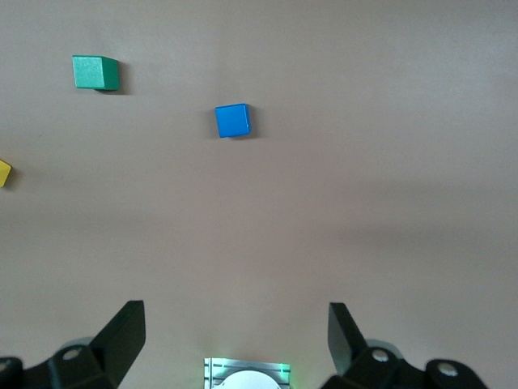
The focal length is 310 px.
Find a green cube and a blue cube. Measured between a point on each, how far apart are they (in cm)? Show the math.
Green cube: pixel (95, 72), depth ~ 49.5 cm
Blue cube: pixel (232, 119), depth ~ 51.1 cm
Offset across the image ~ 22.9 cm
Depth offset = 51.1 - 49.5 = 1.6 cm
Straight-line distance = sqrt(offset across the image**2 + depth offset**2) = sqrt(22.9**2 + 1.6**2) = 23.0 cm
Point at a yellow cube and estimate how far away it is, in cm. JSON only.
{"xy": [4, 168], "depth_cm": 58.2}
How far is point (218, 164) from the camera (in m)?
0.578
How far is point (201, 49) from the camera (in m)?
0.525
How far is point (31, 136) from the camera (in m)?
0.580
